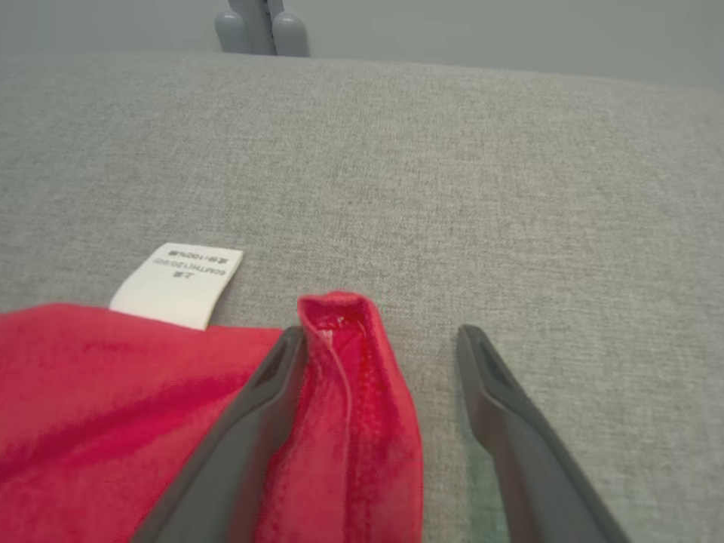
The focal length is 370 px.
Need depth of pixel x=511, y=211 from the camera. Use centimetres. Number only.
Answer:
12.9
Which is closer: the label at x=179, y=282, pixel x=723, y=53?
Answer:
label at x=179, y=282
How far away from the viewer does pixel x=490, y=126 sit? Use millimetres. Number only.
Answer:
157
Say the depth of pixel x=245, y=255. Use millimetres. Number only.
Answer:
118
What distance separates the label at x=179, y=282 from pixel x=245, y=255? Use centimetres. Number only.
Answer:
2.0
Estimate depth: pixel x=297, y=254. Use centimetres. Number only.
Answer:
11.8
